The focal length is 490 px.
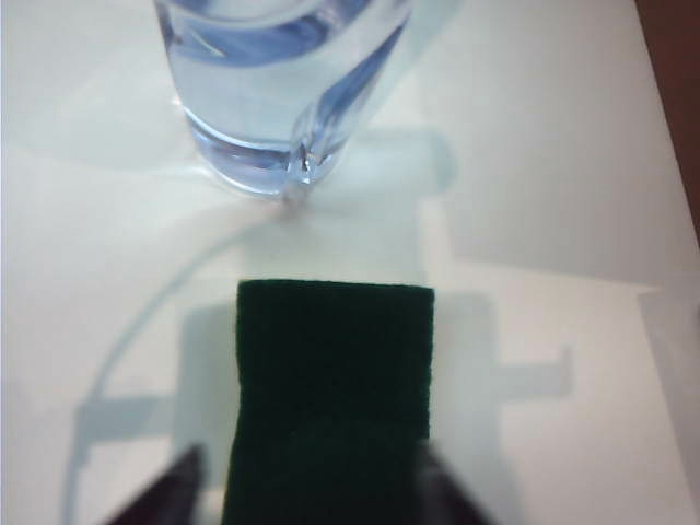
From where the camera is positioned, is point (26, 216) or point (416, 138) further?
point (416, 138)

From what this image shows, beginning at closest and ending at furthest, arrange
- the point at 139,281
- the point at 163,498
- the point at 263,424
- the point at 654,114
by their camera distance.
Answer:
the point at 163,498, the point at 263,424, the point at 139,281, the point at 654,114

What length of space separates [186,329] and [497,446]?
0.132 metres

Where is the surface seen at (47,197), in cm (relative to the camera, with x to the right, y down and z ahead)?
(-11.2, -2.4, 17.9)

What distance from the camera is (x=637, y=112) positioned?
0.239 meters

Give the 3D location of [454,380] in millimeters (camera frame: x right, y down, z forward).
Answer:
(39, 48, 203)

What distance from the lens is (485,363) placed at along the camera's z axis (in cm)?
20.7

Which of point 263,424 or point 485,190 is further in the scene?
point 485,190

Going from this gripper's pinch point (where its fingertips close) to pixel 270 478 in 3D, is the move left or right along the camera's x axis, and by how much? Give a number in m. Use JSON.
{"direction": "left", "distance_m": 0.019}

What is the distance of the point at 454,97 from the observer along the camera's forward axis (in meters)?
0.219

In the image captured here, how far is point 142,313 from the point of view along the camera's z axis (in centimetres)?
18.1

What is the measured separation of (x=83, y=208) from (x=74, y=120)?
0.033 meters

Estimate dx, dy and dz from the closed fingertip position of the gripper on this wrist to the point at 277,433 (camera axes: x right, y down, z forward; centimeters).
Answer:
(-1.7, 1.7, 6.6)

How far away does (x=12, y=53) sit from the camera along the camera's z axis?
0.182 m

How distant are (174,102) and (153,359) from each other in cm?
9.8

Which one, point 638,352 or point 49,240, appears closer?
point 49,240

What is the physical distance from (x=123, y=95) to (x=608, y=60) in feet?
0.713

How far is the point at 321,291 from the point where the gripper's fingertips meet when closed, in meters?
0.076

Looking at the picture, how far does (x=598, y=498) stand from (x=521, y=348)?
0.232ft

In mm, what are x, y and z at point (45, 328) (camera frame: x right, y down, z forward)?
(-109, 23, 174)

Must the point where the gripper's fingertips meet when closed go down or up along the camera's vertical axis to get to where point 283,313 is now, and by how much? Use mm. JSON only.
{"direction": "up", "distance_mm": 22}

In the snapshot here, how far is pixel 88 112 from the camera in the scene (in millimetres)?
185

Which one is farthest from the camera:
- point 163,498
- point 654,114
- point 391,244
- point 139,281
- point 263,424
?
point 654,114

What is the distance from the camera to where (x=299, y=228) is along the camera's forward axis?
19.7 centimetres

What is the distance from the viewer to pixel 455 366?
20.4cm

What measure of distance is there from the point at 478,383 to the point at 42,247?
0.173 meters

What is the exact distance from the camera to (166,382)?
0.180 m
